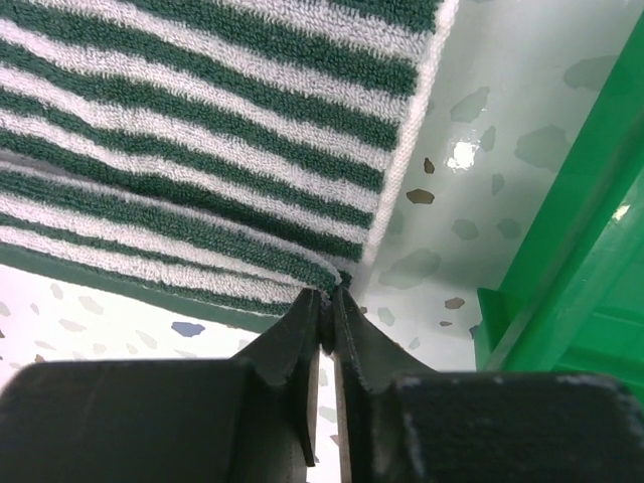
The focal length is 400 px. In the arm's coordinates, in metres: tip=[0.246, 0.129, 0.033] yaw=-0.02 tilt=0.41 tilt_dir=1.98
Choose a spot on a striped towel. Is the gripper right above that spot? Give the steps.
Striped towel: pixel (204, 151)
Going straight down, the gripper lands at: (326, 295)
Gap right in the picture ≈ -0.047 m
Gap up in the picture ≈ 0.049 m
Picture right, in the arm's axes = (cos(yaw), sin(yaw)) = (cos(-0.02), sin(-0.02)) = (1.000, -0.020)
Picture up, in the arm's axes = (-sin(yaw), cos(yaw)) = (0.020, 1.000)
Move = gap right · picture right + gap up · picture up = -0.047 · (1.000, -0.020) + 0.049 · (0.020, 1.000) = (-0.046, 0.050) m
Goal = tip + move = (0.246, 0.129) + (-0.046, 0.050) = (0.200, 0.179) m
Distance to move = √((-0.046)² + 0.050²) = 0.068 m
Lined up (within 0.02 m)? 0.068 ≥ 0.02, so no
